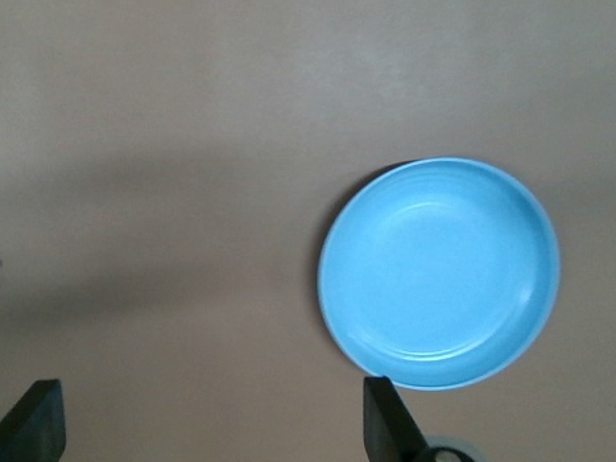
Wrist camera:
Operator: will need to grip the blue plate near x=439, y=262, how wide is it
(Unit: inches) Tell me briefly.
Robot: Close to 7.8in.
